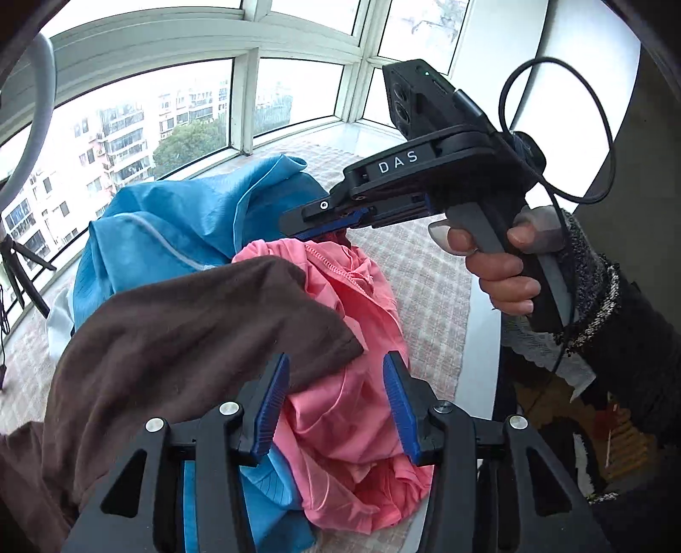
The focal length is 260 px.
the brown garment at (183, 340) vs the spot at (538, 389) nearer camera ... The brown garment at (183, 340).
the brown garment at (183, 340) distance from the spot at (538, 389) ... 1.140m.
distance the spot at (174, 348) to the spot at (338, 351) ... 0.108m.
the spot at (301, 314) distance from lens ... 0.178m.
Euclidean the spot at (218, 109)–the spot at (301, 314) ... 0.692m.
